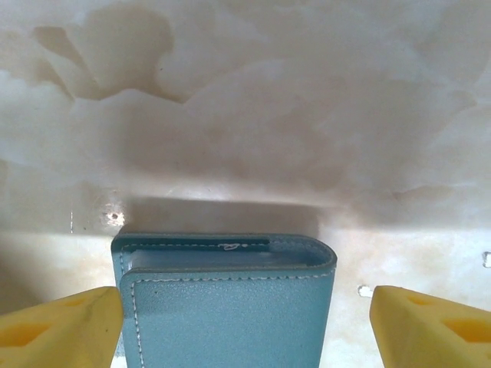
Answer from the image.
(1) Looking at this frame, how far are the fingertips from the card holder near (212,300)? [millimetres] Digits only.
Solution: 12
